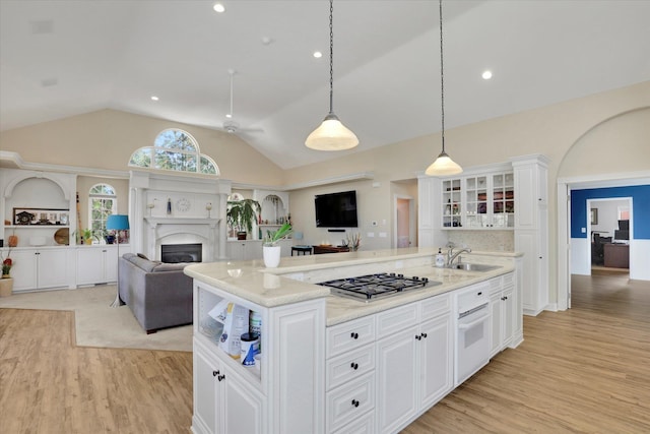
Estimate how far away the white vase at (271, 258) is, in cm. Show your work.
Opposite edges: (271, 245), (271, 268)
Physical size ~ 15.8 cm
Size in the image = 268 - 245 = 23 px
Focal length ~ 310 px
Distance from the camera = focal length * physical size / size in the image = 310 * 15.8 / 23 = 213.0 cm
